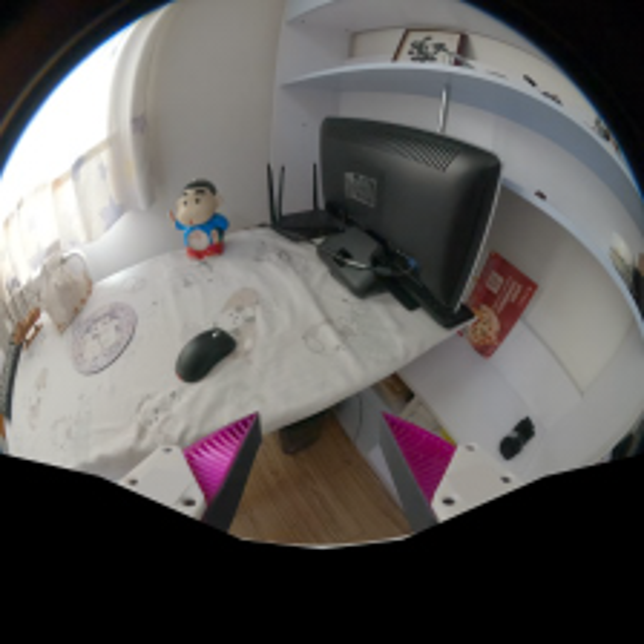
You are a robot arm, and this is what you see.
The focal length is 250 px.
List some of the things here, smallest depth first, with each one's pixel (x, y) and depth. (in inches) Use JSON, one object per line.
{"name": "black computer monitor", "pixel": [429, 196], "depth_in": 13.8}
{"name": "black computer mouse", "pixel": [211, 349], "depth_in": 16.3}
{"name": "cartoon boy figurine", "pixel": [199, 219], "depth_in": 21.4}
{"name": "red paper box", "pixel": [501, 291], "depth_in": 22.2}

